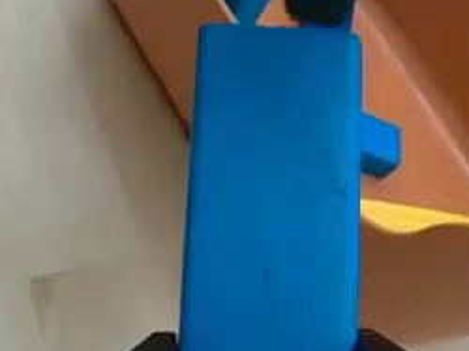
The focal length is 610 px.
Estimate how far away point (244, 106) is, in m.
0.104
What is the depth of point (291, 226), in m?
0.100
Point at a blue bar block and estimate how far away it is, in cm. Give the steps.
Position in the image: (267, 327)
Edge pixels: (182, 296), (356, 302)
Apparent size = √((356 - 182)² + (302 - 296)²) = 174 px
Actual size ≈ 2.8 cm
Depth = focal length · actual size / apparent size = 610 · 2.8 / 174 = 9.8 cm
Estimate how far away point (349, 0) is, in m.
0.116
